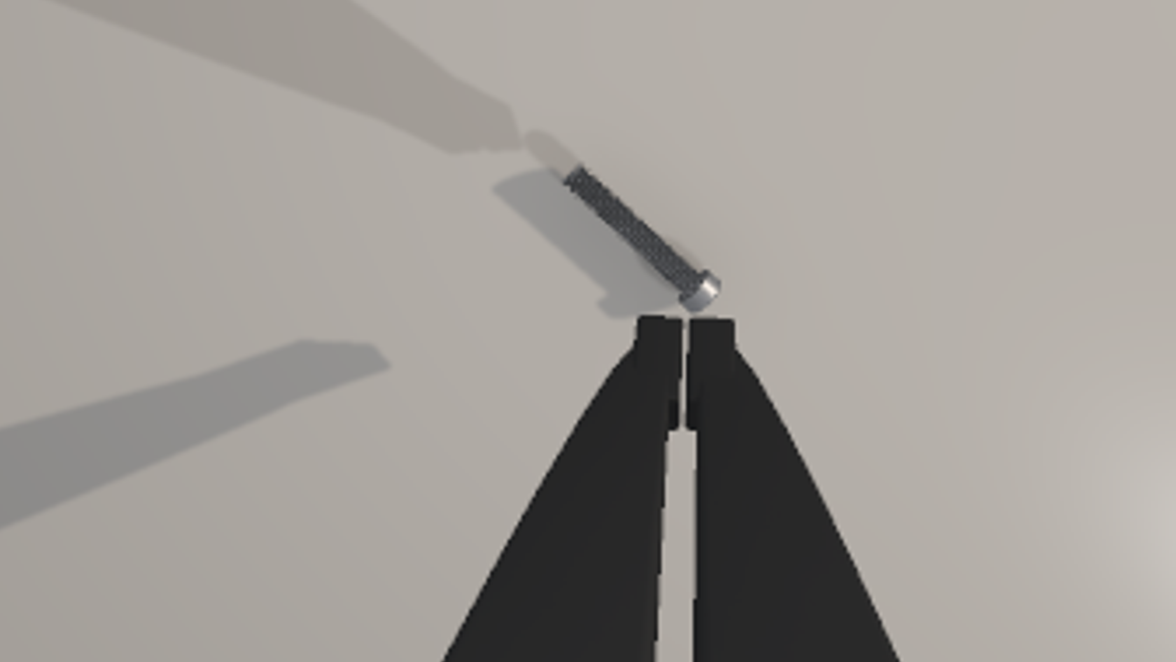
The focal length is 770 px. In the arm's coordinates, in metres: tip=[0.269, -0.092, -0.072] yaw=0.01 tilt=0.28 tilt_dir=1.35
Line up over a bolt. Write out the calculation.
Bolt: at (645, 243)
Spot straight below the gripper: (678, 286)
Error right in the image ≈ -0.007 m
Error up in the image ≈ 0.009 m
Image right, in the arm's axes = (cos(yaw), sin(yaw)) = (cos(0.01), sin(0.01)) = (1.000, 0.010)
Image up, in the arm's axes = (-sin(yaw), cos(yaw)) = (-0.010, 1.000)
Move = error right × image right + error up × image up = -0.007 × (1.000, 0.010) + 0.009 × (-0.010, 1.000) = (-0.007, 0.009) m
New position = tip + move = (0.269, -0.092) + (-0.007, 0.009) = (0.262, -0.083) m
Distance to move = √((-0.007)² + 0.009²) = 0.011 m
Lined up to begin with (within 0.02 m)? 0.011 < 0.02, so yes
